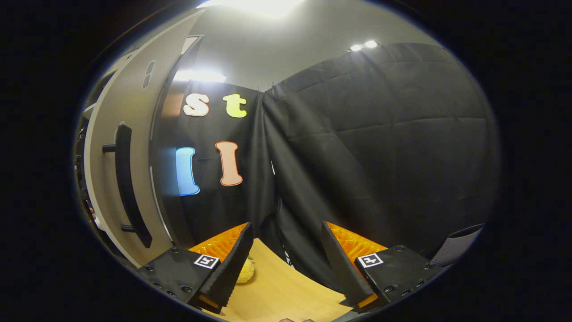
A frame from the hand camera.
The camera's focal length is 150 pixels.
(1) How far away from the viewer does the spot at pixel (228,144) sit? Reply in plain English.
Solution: The camera is separated from the spot at pixel (228,144) by 0.850 m.
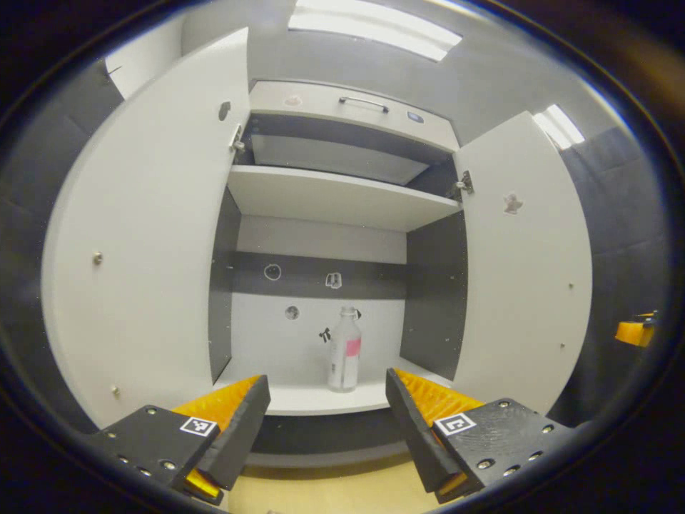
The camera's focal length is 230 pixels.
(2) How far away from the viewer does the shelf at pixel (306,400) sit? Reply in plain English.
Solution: The camera is separated from the shelf at pixel (306,400) by 0.355 m.
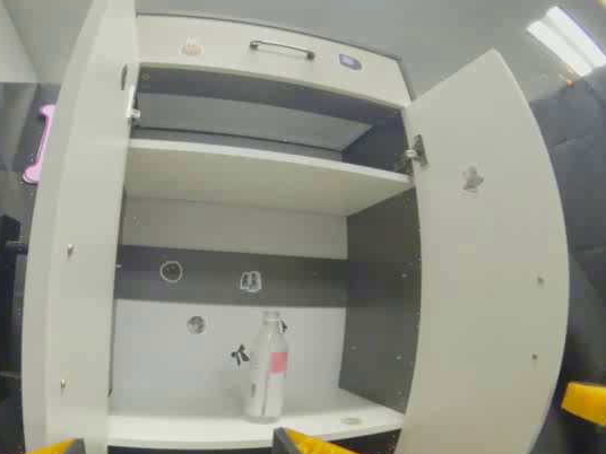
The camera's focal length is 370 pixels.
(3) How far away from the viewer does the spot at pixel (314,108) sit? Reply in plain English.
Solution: The camera is separated from the spot at pixel (314,108) by 0.688 m.
